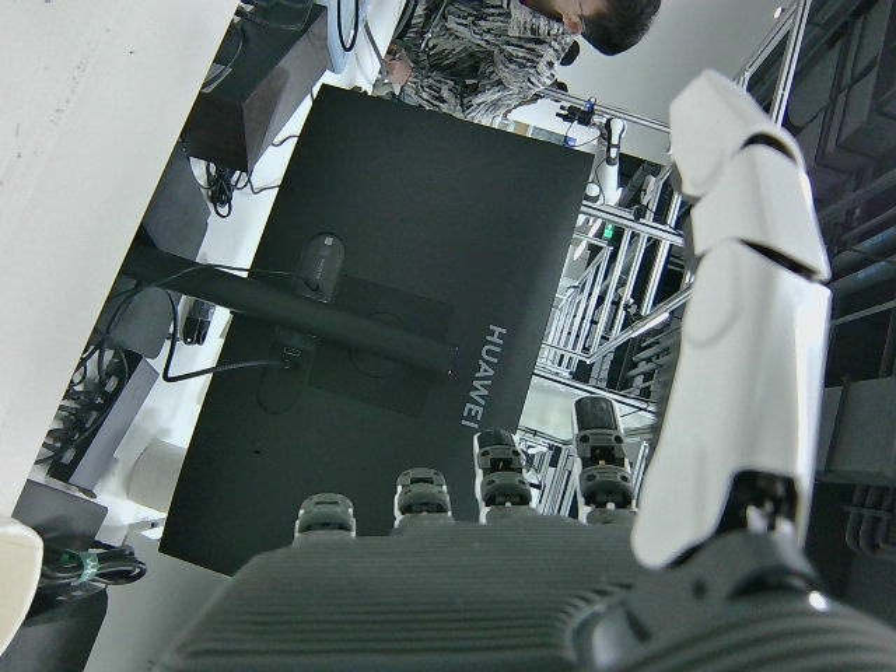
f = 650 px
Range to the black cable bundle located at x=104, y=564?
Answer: 23.7 inches
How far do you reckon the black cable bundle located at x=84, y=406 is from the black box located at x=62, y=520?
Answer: 4.2 inches
